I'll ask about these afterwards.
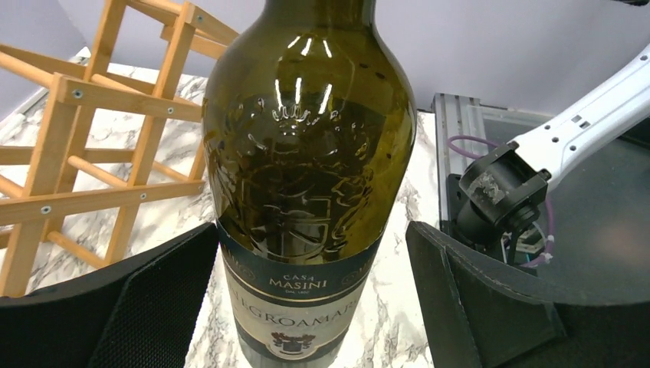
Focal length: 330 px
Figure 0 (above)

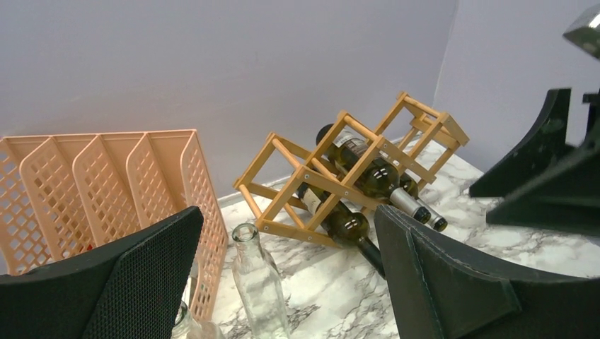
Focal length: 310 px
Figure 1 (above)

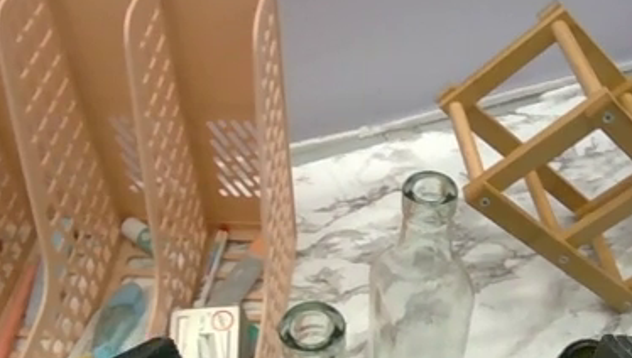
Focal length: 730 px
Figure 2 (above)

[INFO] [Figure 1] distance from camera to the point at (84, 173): 46.2 centimeters.
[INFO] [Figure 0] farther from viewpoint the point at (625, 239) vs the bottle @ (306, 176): The point at (625, 239).
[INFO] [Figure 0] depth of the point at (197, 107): 40.8 centimeters.
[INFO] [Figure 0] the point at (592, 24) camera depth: 52.3 centimeters.
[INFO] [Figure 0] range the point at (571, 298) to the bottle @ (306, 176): 6.5 centimeters.
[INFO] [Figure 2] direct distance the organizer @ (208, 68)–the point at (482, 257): 30.3 centimeters.
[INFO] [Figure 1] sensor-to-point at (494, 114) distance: 77.0 centimeters.
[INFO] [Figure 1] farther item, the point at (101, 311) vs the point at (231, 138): The point at (231, 138).
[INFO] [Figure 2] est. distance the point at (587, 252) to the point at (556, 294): 6.2 centimeters.
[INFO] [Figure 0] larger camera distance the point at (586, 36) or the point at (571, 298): The point at (586, 36).
